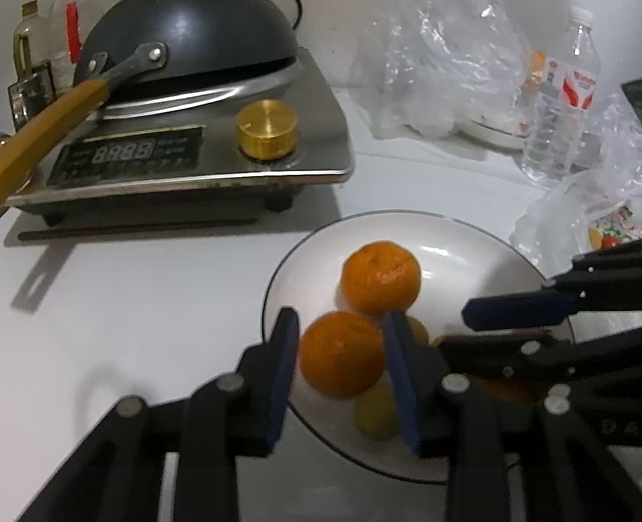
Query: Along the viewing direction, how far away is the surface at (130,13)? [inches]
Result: 9.5
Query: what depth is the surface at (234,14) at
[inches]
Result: 11.1
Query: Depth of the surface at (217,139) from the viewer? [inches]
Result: 8.5
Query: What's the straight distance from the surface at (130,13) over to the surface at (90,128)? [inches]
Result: 5.8
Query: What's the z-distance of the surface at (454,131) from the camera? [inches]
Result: 16.2
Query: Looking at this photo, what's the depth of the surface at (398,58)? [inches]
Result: 13.0
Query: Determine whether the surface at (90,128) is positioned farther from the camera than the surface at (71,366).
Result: yes
